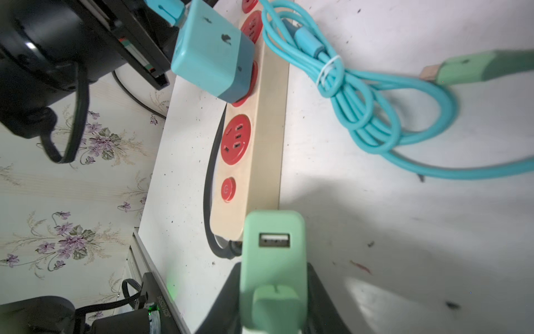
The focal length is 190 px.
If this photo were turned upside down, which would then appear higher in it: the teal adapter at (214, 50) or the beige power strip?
the beige power strip
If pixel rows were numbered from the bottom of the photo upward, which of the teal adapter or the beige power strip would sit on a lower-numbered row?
the beige power strip
